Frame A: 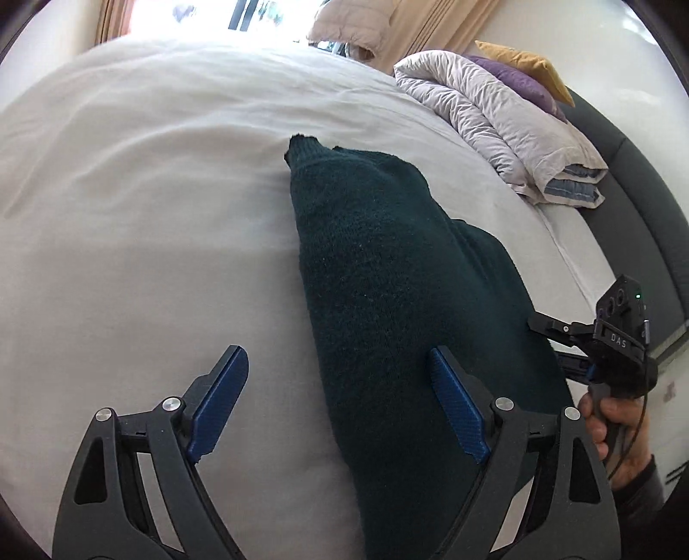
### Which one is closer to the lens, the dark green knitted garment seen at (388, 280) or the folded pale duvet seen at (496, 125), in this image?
dark green knitted garment

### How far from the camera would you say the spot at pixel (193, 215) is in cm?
17.8

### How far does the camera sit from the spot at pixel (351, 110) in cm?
44.0

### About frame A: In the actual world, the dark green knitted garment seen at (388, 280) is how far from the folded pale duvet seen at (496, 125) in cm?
97.1

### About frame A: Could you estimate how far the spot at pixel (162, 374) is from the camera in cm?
11.6

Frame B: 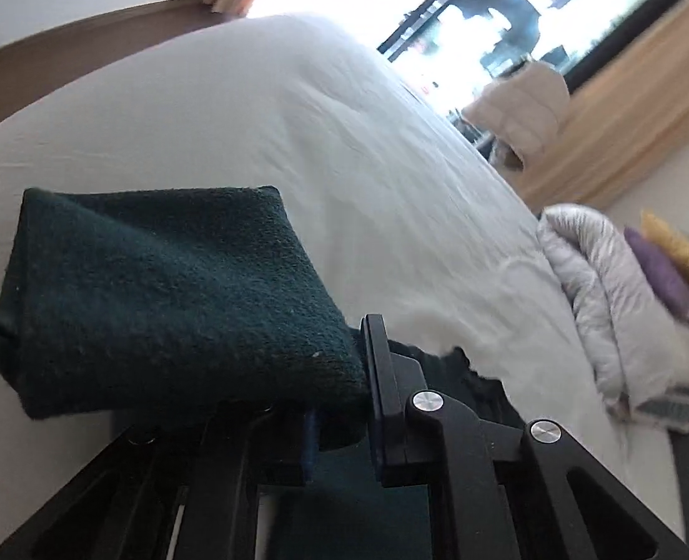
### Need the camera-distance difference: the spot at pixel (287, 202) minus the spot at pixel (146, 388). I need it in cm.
35.7

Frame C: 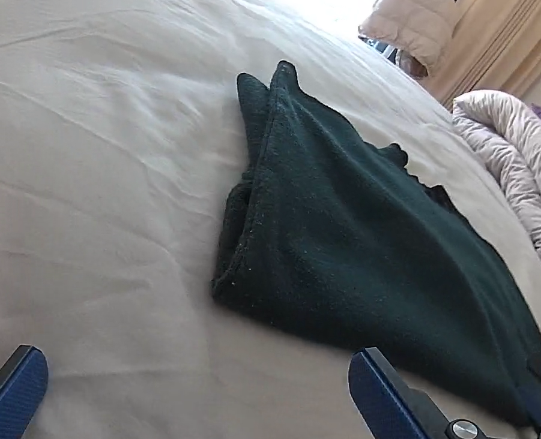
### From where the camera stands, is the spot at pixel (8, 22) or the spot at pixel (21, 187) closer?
spot at pixel (21, 187)

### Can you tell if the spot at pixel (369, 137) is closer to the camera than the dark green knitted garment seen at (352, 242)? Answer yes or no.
No

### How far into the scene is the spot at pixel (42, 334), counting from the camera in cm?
11.6

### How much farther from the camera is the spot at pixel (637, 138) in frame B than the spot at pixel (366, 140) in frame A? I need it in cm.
158.6

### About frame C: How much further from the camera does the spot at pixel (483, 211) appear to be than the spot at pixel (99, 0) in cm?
33.2

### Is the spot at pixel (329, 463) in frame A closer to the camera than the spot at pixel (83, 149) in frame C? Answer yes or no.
Yes

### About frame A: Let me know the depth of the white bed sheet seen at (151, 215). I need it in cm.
16.2

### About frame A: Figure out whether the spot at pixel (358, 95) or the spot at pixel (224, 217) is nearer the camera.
spot at pixel (224, 217)

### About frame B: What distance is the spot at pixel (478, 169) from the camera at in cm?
127.8

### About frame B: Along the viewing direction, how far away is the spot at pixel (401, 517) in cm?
28.3

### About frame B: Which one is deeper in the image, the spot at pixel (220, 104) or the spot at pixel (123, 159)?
spot at pixel (220, 104)

